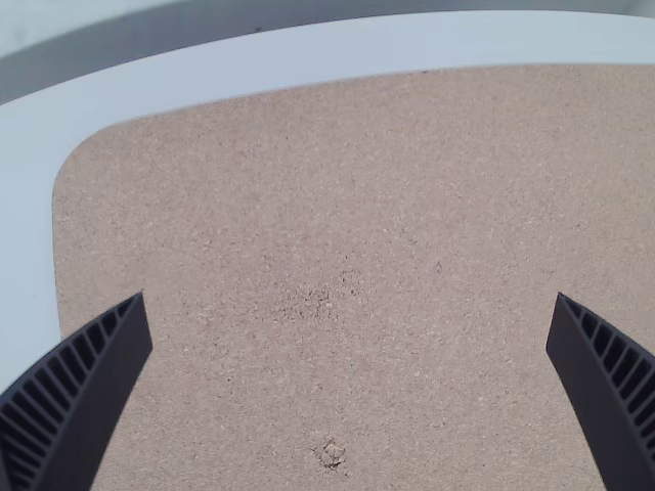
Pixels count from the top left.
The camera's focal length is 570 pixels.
The distance separating the surface at (186, 423) and the surface at (508, 282) is roughly 0.170 meters.
Between the surface at (516, 33) and the surface at (508, 282), the one lying at greater depth is the surface at (516, 33).
The distance between the lens and the surface at (155, 298) is 0.254 meters.
Judging by eye, the surface at (186, 423) is 0.237 meters from the camera.
The camera sees the surface at (505, 348) at a depth of 0.263 meters.
The surface at (516, 33) and the surface at (155, 298) sit about 0.275 meters from each other.
